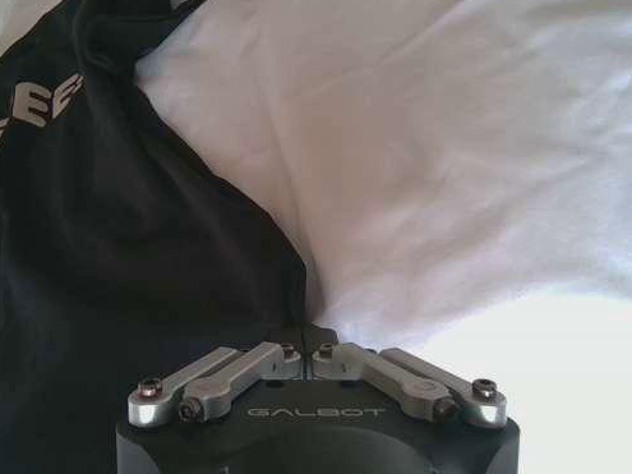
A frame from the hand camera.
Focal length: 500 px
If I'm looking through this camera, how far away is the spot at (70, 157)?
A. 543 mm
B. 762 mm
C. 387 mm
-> C
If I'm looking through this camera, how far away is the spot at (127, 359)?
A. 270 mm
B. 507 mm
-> A
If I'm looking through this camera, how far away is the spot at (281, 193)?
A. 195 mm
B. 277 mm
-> B
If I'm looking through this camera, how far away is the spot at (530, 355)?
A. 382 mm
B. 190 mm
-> B
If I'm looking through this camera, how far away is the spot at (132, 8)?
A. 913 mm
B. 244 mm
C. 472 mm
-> C
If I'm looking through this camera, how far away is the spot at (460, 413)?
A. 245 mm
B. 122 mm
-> B
